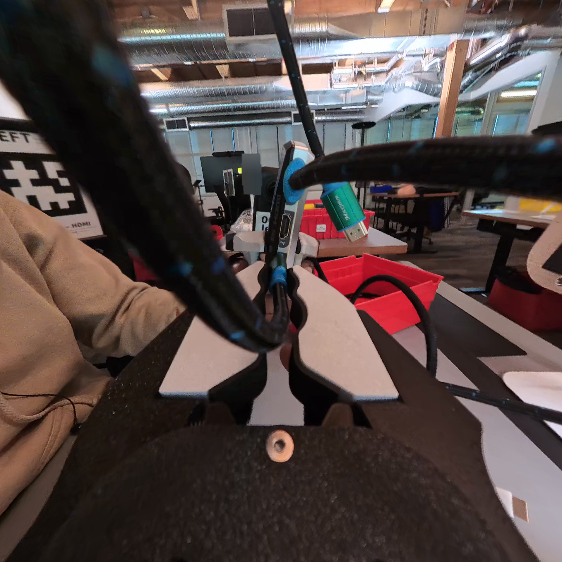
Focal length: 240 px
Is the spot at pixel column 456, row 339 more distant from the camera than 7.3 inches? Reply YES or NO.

YES

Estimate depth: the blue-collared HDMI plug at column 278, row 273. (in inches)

About 4.9 inches from the camera.

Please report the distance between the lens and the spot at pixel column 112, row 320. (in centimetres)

Estimated at 39.1 centimetres.

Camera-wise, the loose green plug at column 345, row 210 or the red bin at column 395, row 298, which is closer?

The loose green plug is closer.

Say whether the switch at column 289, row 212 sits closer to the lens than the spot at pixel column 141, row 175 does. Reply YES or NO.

NO

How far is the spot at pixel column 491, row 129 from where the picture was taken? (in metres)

The spot at pixel column 491, row 129 sits about 4.503 metres away.

